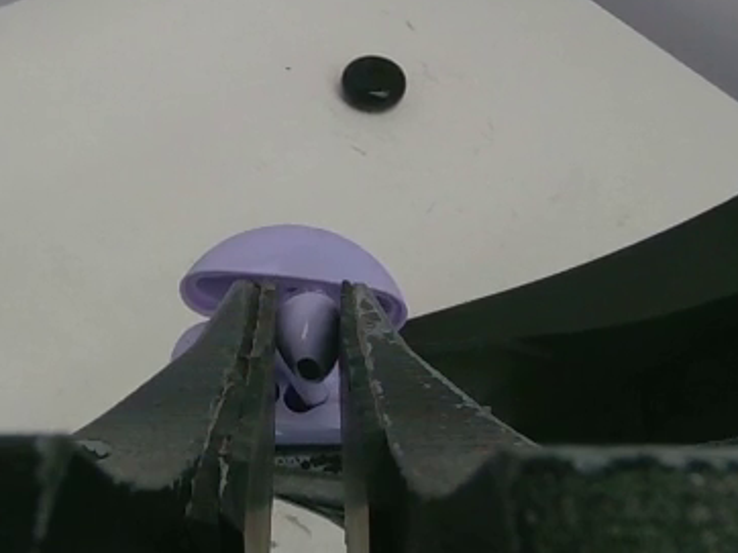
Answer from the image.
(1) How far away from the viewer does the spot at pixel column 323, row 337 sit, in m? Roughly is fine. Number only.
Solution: 0.15
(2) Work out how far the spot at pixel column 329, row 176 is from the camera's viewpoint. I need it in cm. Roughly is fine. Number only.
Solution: 55
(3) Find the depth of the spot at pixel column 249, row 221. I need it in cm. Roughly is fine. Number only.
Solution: 52
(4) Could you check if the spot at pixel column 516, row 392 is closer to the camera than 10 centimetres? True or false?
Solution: False
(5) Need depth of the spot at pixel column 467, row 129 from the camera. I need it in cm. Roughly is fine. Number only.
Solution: 60
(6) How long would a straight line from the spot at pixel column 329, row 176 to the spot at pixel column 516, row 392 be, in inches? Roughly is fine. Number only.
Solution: 15
